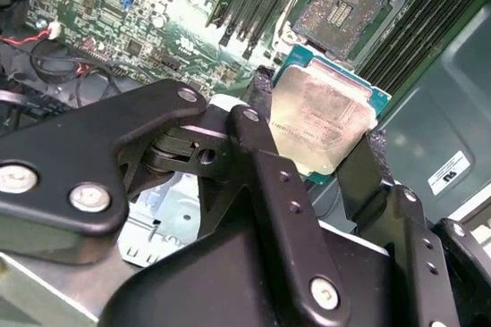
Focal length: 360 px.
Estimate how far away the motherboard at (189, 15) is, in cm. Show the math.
Physical size ~ 35.7 cm
Endpoints: (28, 15), (472, 15)
Apparent size = 472 - 28 = 444 px
Distance from the camera = focal length * physical size / apparent size = 360 * 35.7 / 444 = 28.9 cm
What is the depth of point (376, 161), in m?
0.135
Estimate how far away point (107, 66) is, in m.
0.309
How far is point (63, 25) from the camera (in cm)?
29.1
